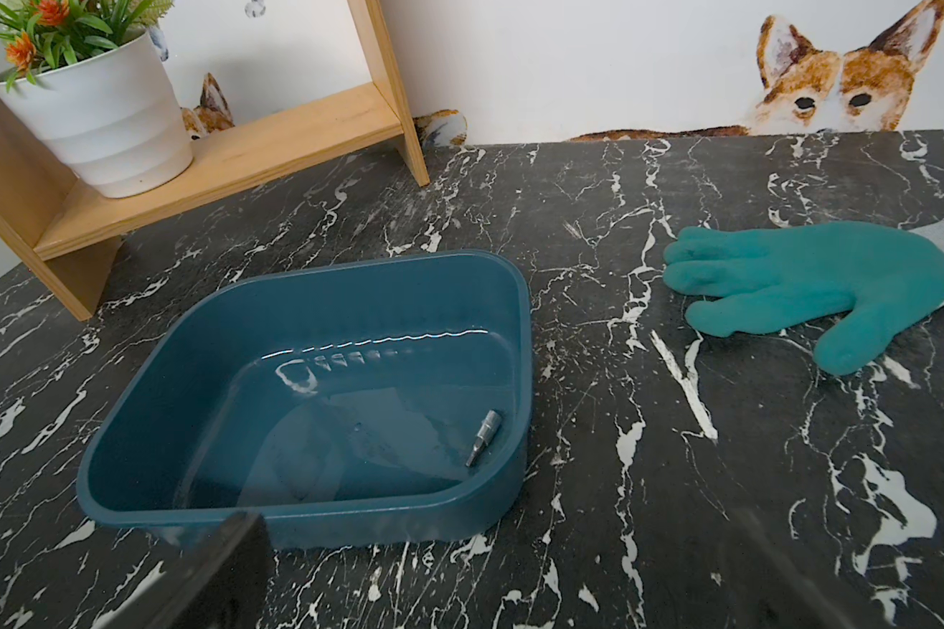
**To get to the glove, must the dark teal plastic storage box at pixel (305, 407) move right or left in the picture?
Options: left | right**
right

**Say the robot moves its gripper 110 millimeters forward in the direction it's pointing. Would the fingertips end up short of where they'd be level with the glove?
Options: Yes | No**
Yes

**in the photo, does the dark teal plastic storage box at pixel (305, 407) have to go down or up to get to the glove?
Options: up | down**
up

